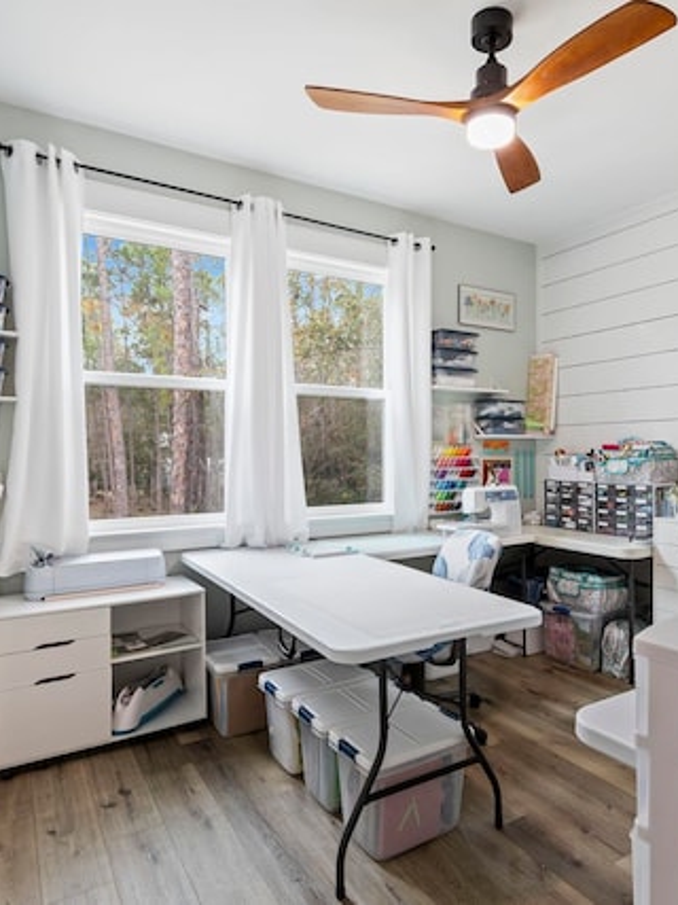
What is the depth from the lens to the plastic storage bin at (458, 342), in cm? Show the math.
Edge pixels: (431, 338), (477, 342)
Actual size across the line of sight: about 29.5 cm
Apparent size = sqrt((477 - 431)^2 + (342 - 338)^2) = 46 px
Focal length: about 600 px
Distance from the camera = focal length * actual size / apparent size = 600 * 29.5 / 46 = 384.8 cm
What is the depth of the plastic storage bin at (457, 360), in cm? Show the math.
Edge pixels: (431, 357), (477, 362)
Actual size across the line of sight: about 29.6 cm
Apparent size = sqrt((477 - 431)^2 + (362 - 357)^2) = 46 px
Distance from the camera = focal length * actual size / apparent size = 600 * 29.6 / 46 = 386.1 cm
